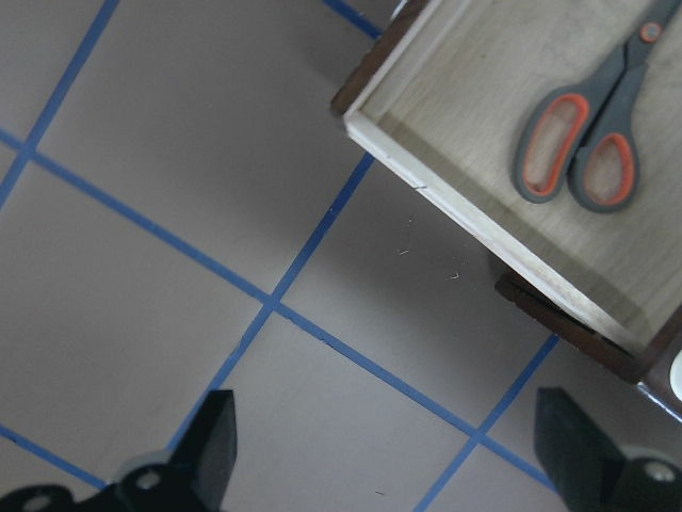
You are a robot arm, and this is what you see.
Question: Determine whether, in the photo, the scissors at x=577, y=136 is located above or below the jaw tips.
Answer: Above

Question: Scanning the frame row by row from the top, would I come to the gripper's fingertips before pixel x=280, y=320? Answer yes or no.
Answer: No

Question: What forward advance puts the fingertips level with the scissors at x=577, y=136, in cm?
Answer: 15.1cm

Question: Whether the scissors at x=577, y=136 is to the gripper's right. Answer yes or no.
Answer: Yes

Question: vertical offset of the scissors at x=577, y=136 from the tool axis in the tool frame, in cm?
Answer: 11.6cm up

